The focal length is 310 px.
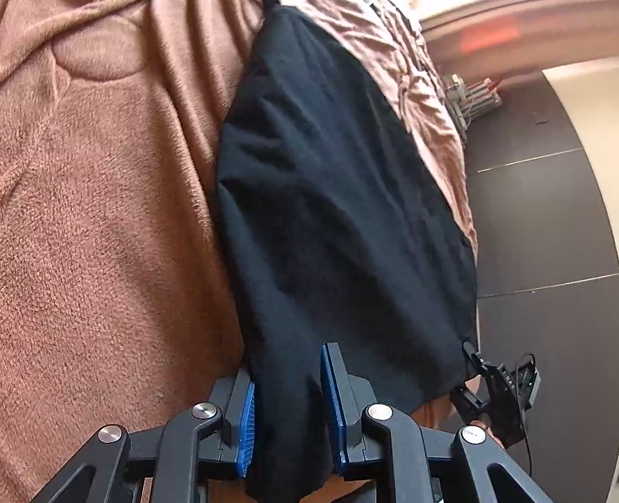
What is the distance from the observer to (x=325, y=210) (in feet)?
0.497

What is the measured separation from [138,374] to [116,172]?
80 mm

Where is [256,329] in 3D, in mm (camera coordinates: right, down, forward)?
(-19, 28, 110)

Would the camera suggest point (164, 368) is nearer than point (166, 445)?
No

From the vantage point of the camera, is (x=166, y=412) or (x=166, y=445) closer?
(x=166, y=445)

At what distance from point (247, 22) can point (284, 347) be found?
0.720 feet

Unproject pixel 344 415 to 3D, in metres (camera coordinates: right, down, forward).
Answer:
(0.010, 0.045, 0.077)

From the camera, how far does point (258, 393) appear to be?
3.96 inches

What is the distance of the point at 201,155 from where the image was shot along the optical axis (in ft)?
0.445

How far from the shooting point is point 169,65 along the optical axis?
0.411 ft

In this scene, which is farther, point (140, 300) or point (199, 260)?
point (199, 260)

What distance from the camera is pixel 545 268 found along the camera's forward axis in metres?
1.201

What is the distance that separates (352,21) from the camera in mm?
358

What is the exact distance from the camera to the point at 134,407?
91 mm

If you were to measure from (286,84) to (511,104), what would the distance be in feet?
6.616

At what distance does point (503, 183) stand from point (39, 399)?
6.081ft

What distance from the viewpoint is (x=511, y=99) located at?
148.5 cm

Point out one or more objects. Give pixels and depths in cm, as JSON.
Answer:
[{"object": "brown fleece blanket", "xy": [34, 223], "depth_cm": 7.5}]
